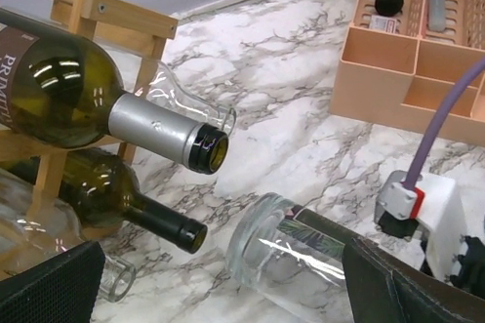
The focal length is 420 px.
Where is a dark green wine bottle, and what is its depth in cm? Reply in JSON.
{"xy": [105, 199], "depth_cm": 37.8}
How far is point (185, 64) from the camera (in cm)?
60.4
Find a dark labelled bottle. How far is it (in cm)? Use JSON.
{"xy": [5, 63], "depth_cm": 24.5}
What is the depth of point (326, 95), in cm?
56.8
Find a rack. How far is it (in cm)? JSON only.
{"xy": [94, 15], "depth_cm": 31.0}
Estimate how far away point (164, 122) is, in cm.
24.3
